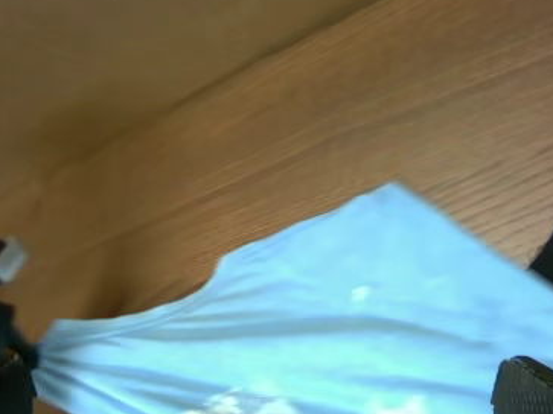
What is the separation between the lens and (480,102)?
0.495 m

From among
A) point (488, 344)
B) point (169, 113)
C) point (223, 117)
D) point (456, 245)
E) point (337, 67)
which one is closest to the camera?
point (488, 344)

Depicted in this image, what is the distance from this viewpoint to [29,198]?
763mm

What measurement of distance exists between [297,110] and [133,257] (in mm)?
276

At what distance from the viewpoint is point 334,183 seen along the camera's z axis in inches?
21.06

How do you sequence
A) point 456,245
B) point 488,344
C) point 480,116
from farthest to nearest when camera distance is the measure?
point 480,116 → point 456,245 → point 488,344

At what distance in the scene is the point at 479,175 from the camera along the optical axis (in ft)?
1.542

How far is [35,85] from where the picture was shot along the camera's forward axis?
1.911 ft

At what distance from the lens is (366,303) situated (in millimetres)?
467

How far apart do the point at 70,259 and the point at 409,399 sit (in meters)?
0.476

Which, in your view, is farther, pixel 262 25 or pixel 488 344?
pixel 262 25

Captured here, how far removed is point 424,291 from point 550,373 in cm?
37.9

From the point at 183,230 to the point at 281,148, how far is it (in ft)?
0.509

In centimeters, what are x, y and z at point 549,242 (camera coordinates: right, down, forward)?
(23.1, 3.0, 42.3)

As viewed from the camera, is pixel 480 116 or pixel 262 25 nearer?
pixel 480 116

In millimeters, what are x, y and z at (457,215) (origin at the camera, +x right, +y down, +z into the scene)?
(169, 8, 466)

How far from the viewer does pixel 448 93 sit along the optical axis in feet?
1.686

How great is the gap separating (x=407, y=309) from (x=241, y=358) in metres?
0.168

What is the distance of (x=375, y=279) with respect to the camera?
47.0 centimetres

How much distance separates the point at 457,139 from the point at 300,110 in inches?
7.31

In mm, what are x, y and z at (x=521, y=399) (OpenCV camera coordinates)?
(43, 34, 88)

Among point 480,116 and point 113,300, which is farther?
point 113,300

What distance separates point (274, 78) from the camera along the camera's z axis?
0.625m
